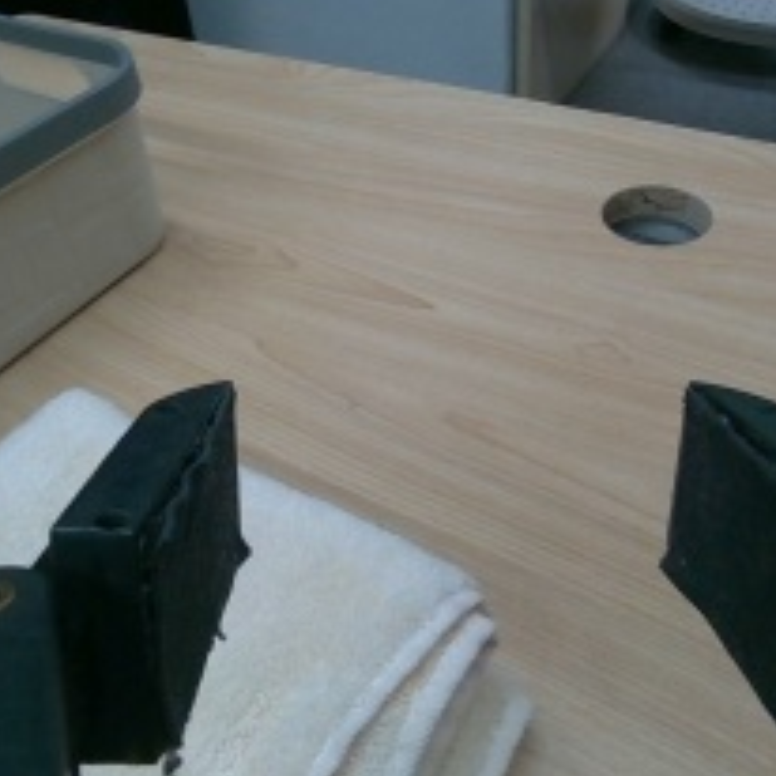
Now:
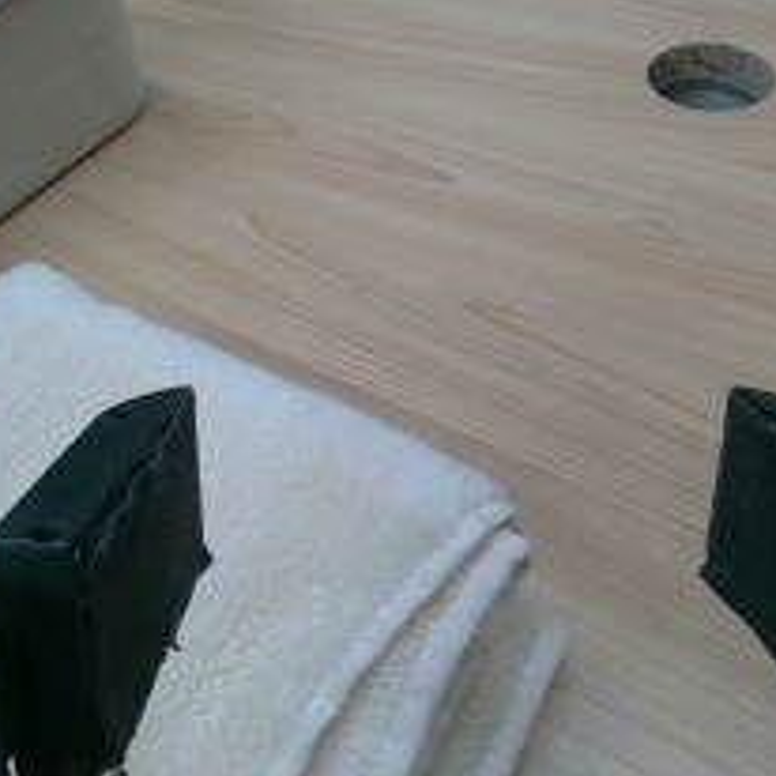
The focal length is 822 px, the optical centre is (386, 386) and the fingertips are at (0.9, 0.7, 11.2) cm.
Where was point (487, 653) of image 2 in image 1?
[463, 719]
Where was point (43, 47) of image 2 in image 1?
[80, 198]
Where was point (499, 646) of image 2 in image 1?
[472, 713]
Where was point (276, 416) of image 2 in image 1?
[286, 519]
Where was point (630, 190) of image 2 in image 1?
[587, 316]
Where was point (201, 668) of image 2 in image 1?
[225, 732]
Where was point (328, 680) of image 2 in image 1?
[331, 739]
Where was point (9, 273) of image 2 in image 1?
[56, 398]
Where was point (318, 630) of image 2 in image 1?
[322, 699]
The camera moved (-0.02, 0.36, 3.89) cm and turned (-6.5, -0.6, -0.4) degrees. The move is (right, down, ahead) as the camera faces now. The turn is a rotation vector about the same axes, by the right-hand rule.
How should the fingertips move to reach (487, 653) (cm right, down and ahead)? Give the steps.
In image 1: (463, 719)
Lens distortion: small
Without the rotation = (463, 719) rotated by (6.5, 0.6, 0.4) degrees = (467, 616)
Shift in y = 616 - 653 = -37 px
Pixels from centre = 616 - 386 = 230 px
Depth = (focal length * move down - pixels from centre * move ahead) / shift = (822 * 0.36 - 230 * 3.89) / (-37) = (295.92 - 894.7) / (-37) = -598.78 / (-37) = 16.2 cm
Right of the camera = (x - centre x) * depth / focal length = (487 - 386) * 16.2 / 822 = 2.0 cm
Down from the camera = (y - centre y) * depth / focal length = (653 - 386) * 16.2 / 822 = 5.3 cm
Offset = (right, down, depth) - fingertips = (2.0, 5.3, 16.2) - (0.9, 0.7, 11.2) = (1.1, 4.6, 5.0) cm
Between the fingers? no
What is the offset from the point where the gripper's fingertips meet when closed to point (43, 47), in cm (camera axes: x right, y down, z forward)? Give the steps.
In image 1: (80, 198)
Lens distortion: small
Without the rotation = (80, 198) rotated by (6.5, 0.6, 0.4) degrees = (81, 96)
Shift in y = 96 - 47 = 49 px
Pixels from centre = 96 - 386 = -290 px
Depth = (focal length * move down - pixels from centre * move ahead) / shift = (822 * 0.36 - (-290) * 3.89) / 49 = (295.92 - (-1128.1)) / 49 = 1424.02 / 49 = 29.1 cm
Right of the camera ~ -12.3 cm
Down from the camera ~ -12.2 cm
Offset = (right, down, depth) - fingertips = (-12.3, -12.2, 29.1) - (0.9, 0.7, 11.2) = (-13.2, -12.9, 17.9) cm
Between the fingers? no
